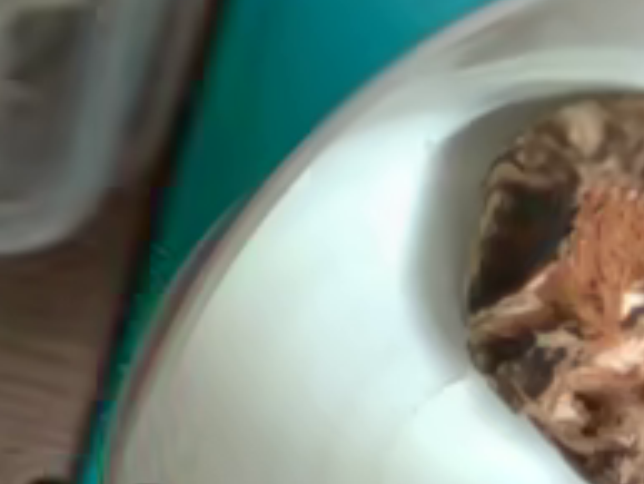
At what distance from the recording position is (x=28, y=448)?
32.8cm

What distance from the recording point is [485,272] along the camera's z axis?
5.23 inches

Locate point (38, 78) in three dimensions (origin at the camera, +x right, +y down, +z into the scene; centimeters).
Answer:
(-7.9, -4.6, 29.3)

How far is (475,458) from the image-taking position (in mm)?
137

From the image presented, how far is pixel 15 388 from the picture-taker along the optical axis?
1.056ft

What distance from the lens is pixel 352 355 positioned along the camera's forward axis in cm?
12.8

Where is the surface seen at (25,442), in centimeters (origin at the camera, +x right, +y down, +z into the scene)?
(-9.1, 6.2, 32.7)

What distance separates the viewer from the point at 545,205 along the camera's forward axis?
0.132 meters

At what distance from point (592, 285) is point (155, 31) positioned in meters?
0.194

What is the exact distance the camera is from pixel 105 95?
0.300 m

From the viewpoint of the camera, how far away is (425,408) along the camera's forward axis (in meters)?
0.135

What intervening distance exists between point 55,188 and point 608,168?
0.680 ft

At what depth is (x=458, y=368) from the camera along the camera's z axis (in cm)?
13.8

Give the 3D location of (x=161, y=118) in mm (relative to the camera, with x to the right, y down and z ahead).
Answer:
(-46, -35, 304)

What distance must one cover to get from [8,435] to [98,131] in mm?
99
